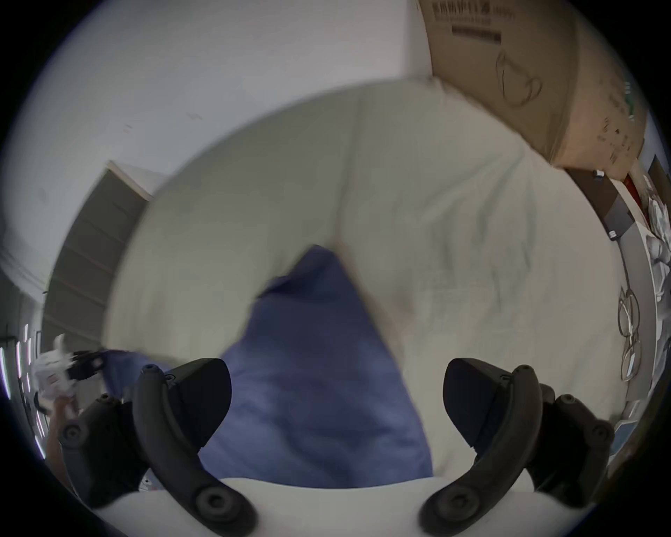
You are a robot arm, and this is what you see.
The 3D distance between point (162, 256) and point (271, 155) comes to 35.5 centimeters.
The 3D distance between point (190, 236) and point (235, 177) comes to 15.8 centimeters.
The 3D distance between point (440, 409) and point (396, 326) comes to 8.6 centimeters.
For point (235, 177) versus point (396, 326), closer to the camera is point (396, 326).
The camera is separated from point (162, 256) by 36.4 centimeters.
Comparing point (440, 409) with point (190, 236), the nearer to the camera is point (440, 409).
